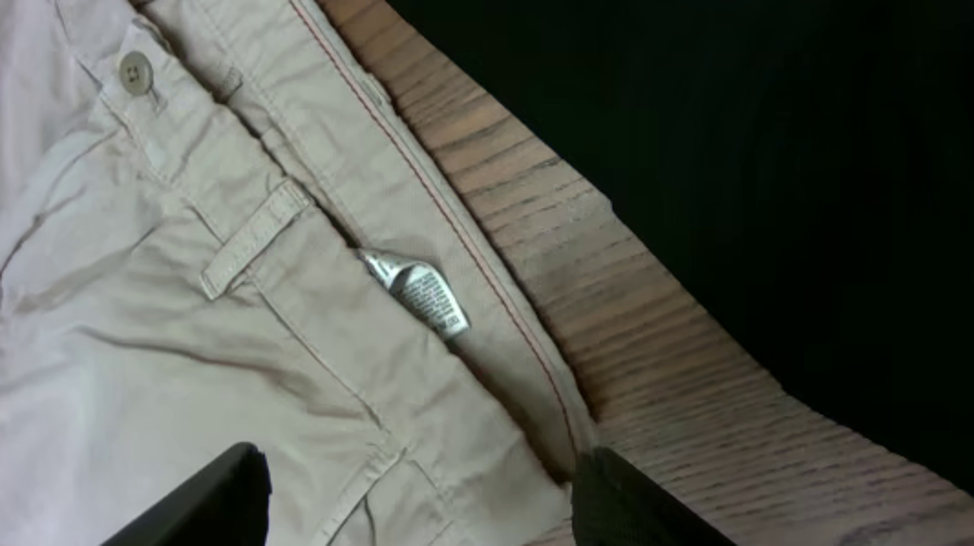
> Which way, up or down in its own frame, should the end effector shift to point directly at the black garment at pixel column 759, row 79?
Up.
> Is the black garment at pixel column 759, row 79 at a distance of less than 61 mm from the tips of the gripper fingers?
Nope.
